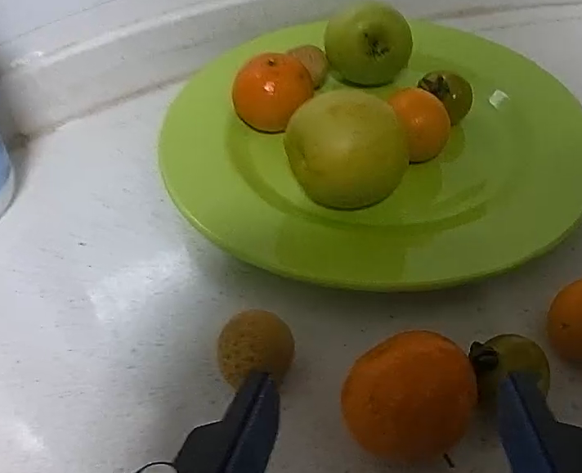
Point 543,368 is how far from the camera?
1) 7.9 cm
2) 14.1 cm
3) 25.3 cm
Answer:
2)
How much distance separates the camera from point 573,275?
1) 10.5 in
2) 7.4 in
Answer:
2)
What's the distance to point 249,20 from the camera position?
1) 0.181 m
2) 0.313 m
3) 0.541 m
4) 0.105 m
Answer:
2)
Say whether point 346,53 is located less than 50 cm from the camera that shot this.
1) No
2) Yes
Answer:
2)
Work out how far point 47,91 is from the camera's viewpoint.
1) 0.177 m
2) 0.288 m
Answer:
2)
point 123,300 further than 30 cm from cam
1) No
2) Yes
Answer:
1)
